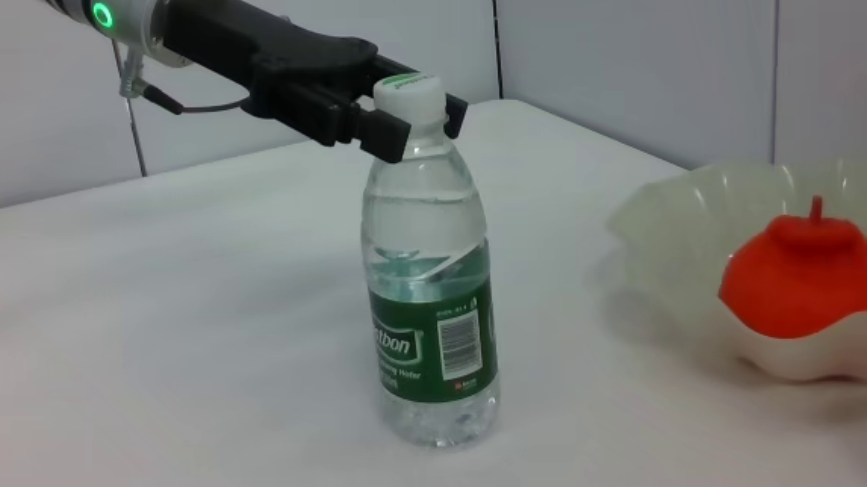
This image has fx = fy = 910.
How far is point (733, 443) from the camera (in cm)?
42.9
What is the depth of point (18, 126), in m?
0.84
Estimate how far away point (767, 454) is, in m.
0.42
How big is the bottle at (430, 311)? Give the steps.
Actual size ≈ 18.4 cm
Opposite edges: (411, 74), (441, 446)
Size in pixels = √((441 − 411)² + (446 − 74)²) = 373 px
